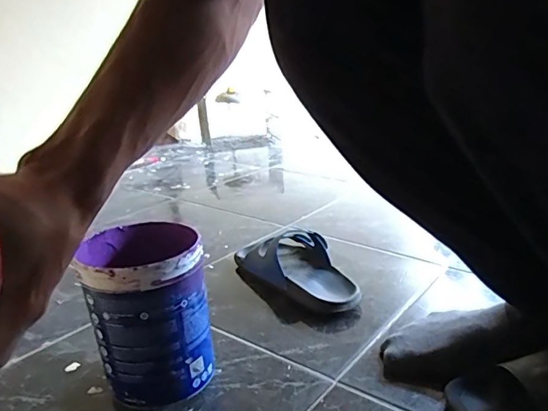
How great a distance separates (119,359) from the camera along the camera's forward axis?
1.313 feet

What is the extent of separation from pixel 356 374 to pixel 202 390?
152 millimetres

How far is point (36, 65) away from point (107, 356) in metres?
1.164

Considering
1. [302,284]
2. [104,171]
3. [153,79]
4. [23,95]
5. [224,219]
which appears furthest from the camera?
[23,95]

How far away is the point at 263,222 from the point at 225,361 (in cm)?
40.8

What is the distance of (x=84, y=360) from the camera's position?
0.495m

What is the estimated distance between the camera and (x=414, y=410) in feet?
1.284

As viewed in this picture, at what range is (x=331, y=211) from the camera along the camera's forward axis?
903 mm

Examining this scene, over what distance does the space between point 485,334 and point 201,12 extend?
0.370 meters

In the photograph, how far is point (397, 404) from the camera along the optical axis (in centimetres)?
39.9

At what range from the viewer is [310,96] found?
1.085 ft

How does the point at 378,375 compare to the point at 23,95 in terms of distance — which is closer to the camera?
the point at 378,375

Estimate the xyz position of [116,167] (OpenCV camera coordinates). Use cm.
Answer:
(-9.9, -2.2, 31.3)

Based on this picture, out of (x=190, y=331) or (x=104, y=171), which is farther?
(x=190, y=331)

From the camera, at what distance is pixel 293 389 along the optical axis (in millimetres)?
428

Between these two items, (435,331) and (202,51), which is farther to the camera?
(435,331)

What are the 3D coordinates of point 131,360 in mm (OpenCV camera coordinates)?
(-121, 138, 400)

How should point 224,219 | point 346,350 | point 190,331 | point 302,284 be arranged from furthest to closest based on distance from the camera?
point 224,219 → point 302,284 → point 346,350 → point 190,331

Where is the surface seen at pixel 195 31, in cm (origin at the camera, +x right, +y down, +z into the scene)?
(-5.3, -12.2, 35.6)

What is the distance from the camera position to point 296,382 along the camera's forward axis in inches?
17.25

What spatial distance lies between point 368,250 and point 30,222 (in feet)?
1.780

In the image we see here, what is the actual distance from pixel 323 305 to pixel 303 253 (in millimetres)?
155

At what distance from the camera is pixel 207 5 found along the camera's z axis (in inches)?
14.18
